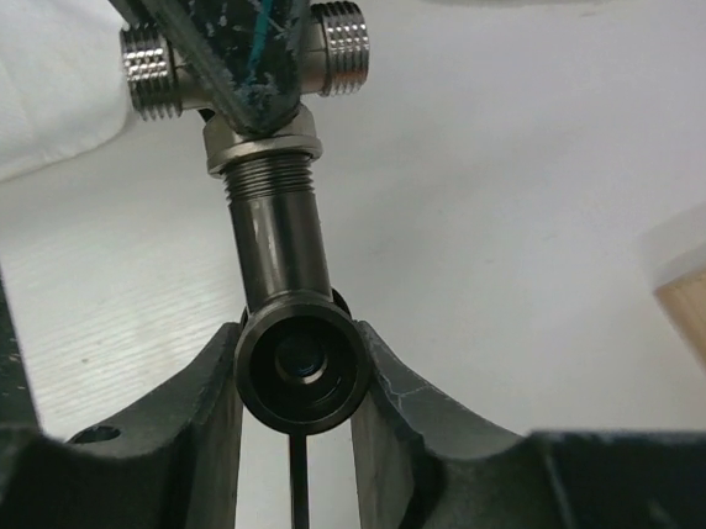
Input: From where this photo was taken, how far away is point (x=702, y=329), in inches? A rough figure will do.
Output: Point (x=702, y=329) sits about 13 in away.
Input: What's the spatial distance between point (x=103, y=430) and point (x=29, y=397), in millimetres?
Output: Around 262 mm.
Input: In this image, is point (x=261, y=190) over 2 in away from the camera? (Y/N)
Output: Y
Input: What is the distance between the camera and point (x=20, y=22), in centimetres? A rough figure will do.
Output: About 34 cm from the camera.
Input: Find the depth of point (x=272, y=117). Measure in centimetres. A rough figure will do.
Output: Point (x=272, y=117) sits about 10 cm away.
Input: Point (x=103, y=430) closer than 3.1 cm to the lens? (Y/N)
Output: N
